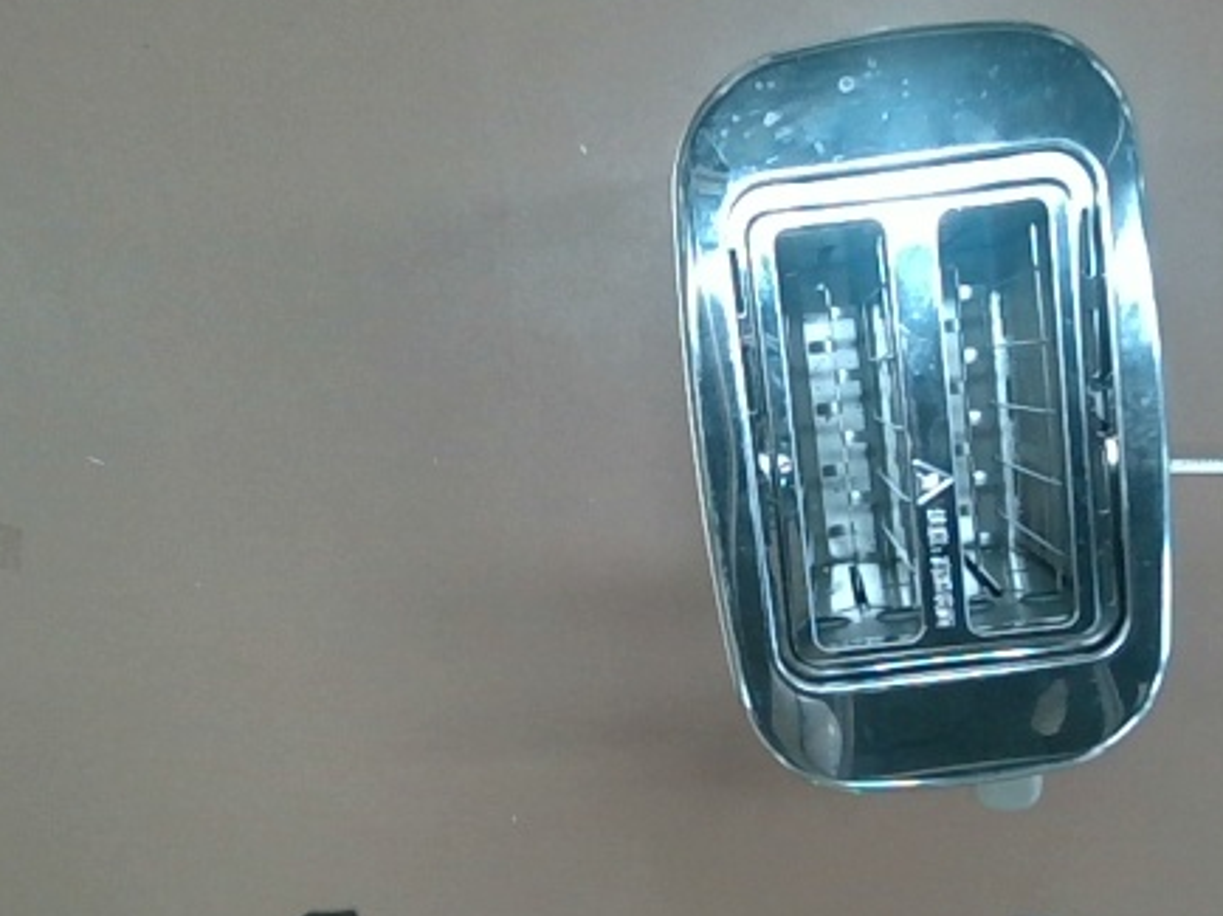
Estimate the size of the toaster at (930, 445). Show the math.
Real size ≈ 24.8 cm
Edge pixels: (889, 33), (964, 782)
Apparent size = sqrt((964 - 889)^2 + (782 - 33)^2) = 753 px
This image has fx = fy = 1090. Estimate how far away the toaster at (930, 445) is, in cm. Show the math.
Depth = focal length * real size / apparent size = 1090 * 24.8 / 753 = 35.9 cm
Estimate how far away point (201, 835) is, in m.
0.583
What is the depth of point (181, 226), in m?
0.533
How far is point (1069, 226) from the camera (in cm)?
34.8
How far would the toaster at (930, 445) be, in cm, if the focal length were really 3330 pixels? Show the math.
Depth = focal length * real size / apparent size = 3330 * 24.8 / 753 = 109.7 cm
